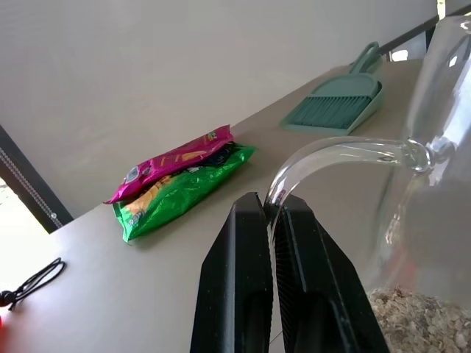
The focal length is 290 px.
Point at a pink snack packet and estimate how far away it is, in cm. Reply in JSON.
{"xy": [187, 154], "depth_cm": 42.3}
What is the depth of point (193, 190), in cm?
35.9
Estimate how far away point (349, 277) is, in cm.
6.3
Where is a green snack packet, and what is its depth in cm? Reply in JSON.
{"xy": [182, 189], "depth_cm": 35.6}
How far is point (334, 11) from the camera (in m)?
0.80
